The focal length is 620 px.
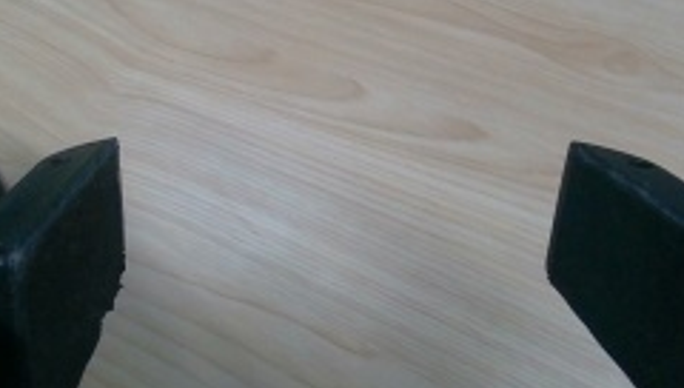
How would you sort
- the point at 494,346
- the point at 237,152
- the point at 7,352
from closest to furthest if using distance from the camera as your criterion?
the point at 7,352 < the point at 494,346 < the point at 237,152

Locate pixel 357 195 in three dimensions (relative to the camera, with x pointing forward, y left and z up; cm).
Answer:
(22.4, -0.5, 0.0)

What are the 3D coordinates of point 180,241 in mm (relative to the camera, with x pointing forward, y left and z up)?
(213, 56, -16)

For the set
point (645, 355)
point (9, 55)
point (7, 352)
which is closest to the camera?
point (7, 352)

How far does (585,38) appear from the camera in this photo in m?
0.265

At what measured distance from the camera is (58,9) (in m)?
0.276

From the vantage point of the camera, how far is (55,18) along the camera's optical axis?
273 mm

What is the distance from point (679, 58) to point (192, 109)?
0.642 feet

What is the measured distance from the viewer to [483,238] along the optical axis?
21.5 cm

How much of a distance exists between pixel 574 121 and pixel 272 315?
13.4cm

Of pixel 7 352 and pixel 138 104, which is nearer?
pixel 7 352

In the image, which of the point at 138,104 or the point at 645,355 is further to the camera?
the point at 138,104

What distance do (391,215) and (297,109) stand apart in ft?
0.192

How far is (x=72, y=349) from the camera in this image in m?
0.081

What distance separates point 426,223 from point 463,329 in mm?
38

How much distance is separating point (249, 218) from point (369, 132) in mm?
57

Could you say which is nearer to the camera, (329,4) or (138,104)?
(138,104)

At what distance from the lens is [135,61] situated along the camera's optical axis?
25.8 centimetres

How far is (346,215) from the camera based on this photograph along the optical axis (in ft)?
0.720

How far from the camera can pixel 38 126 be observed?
0.785 feet

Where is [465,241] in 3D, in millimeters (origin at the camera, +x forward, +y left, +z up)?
(215, -41, -15)

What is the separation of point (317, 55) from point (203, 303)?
0.380 ft

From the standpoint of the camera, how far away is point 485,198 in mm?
224
